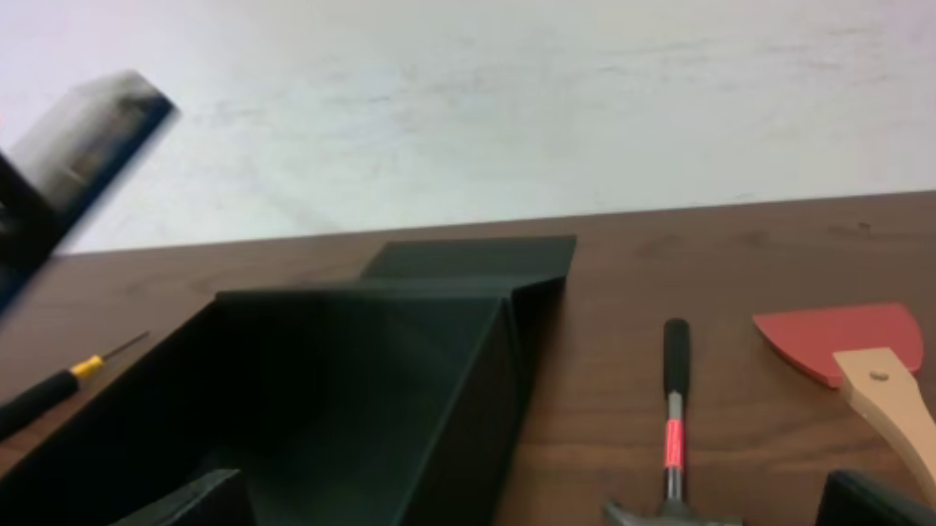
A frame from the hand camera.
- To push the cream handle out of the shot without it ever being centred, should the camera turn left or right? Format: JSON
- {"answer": "left"}
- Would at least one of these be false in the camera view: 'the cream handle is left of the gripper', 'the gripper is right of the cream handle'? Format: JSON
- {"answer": "yes"}
